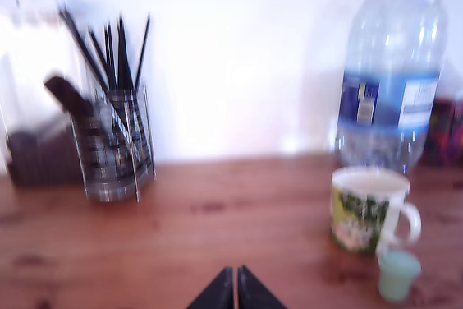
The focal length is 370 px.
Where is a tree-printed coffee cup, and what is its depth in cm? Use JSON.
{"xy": [369, 195], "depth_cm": 39.5}
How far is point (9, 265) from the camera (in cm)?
41.7
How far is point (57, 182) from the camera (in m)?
0.618
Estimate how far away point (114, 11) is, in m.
0.603
